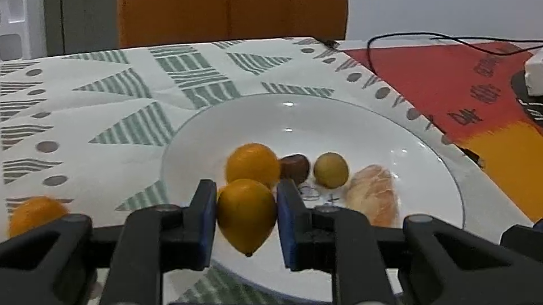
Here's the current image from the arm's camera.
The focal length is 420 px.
For a robot that picked up the yellow-orange lemon, which way would it carry it to reach the yellow-green fruit at (331, 169), left or right in the frame?
right
Which horizontal direction in the frame leads the white plate at (412, 141) to the yellow-orange lemon?
left
Would a finger opening of 1 centimeter be wide enough for the yellow-green fruit at (331, 169)? Reply YES or NO.
NO
Would a person carrying the white plate at (412, 141) over to the dark plum have to move it toward the right or the left side of the photo?
left
Depth from the camera, the white plate at (412, 141) as reference: is the yellow-orange lemon closer or farther?
closer
does moving the yellow-green fruit at (331, 169) to the yellow-orange lemon mean bringing it closer to the camera or farther from the camera?
closer
